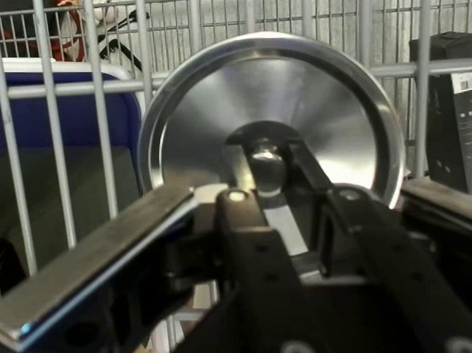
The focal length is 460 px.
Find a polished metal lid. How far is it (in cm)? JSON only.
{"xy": [270, 96], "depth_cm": 17.4}
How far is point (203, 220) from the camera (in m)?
0.12
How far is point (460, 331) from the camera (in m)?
0.07
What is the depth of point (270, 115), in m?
0.17
